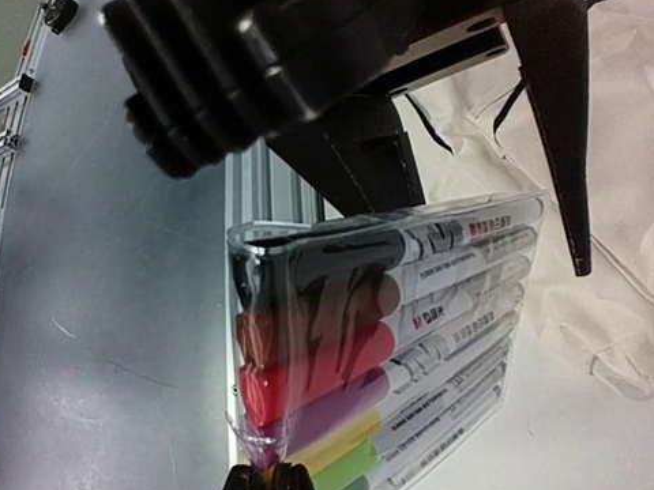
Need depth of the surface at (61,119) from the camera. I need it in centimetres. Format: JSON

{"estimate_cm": 60.4}

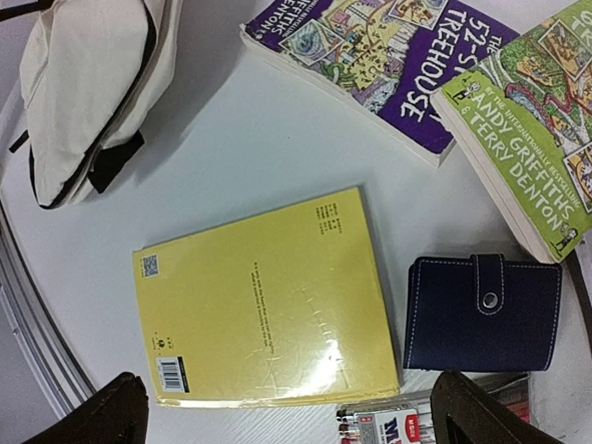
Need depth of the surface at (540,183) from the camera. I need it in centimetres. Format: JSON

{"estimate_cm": 17.3}

